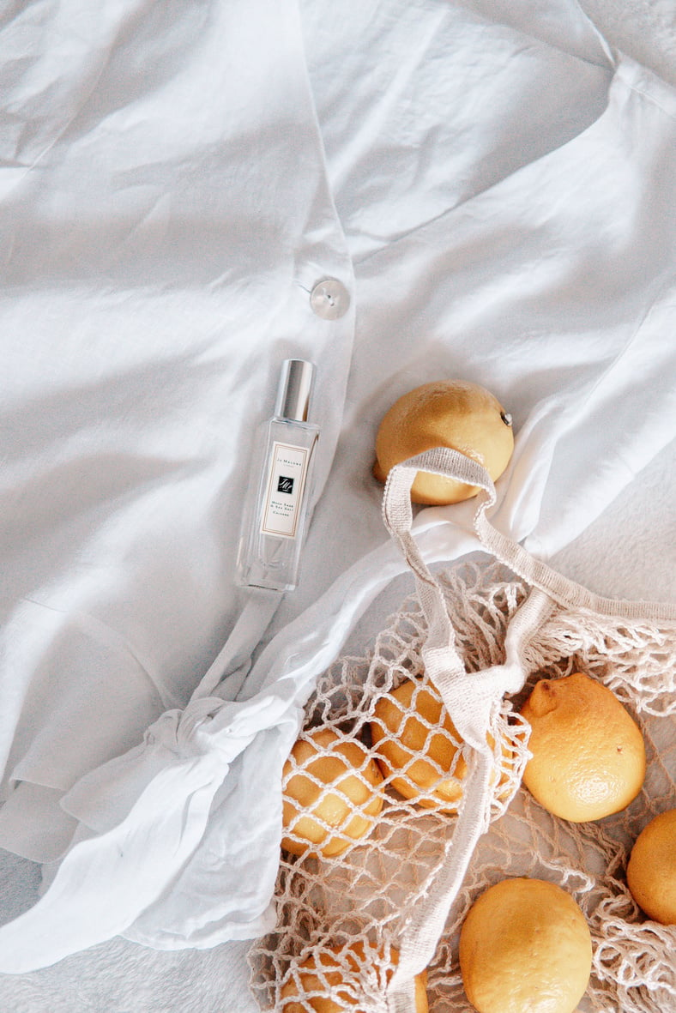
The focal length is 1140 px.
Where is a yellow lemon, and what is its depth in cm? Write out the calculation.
Position in the image: (582, 749)
Edge pixels: (562, 678), (602, 817)
Span in pixels = sqrt((602 - 562)^2 + (817 - 678)^2) = 145 px
Actual span: about 6.7 cm
Depth = focal length * actual span / span in pixels = 1140 * 6.7 / 145 = 52.7 cm
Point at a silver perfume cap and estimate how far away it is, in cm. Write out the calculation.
Position in the image: (295, 390)
Edge pixels: (290, 419), (300, 358)
Span in pixels = sqrt((300 - 290)^2 + (419 - 358)^2) = 62 px
Actual span: about 3.0 cm
Depth = focal length * actual span / span in pixels = 1140 * 3.0 / 62 = 55.2 cm
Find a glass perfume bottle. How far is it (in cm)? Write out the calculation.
Position in the image: (280, 486)
Edge pixels: (263, 586), (300, 358)
Span in pixels = sqrt((300 - 263)^2 + (586 - 358)^2) = 231 px
Actual span: about 11.3 cm
Depth = focal length * actual span / span in pixels = 1140 * 11.3 / 231 = 55.8 cm
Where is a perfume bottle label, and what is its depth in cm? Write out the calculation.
Position in the image: (284, 491)
Edge pixels: (278, 535), (290, 445)
Span in pixels = sqrt((290 - 278)^2 + (535 - 445)^2) = 91 px
Actual span: about 4.4 cm
Depth = focal length * actual span / span in pixels = 1140 * 4.4 / 91 = 55.1 cm
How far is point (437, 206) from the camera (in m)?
0.605
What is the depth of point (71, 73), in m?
0.579
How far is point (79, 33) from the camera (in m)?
0.580
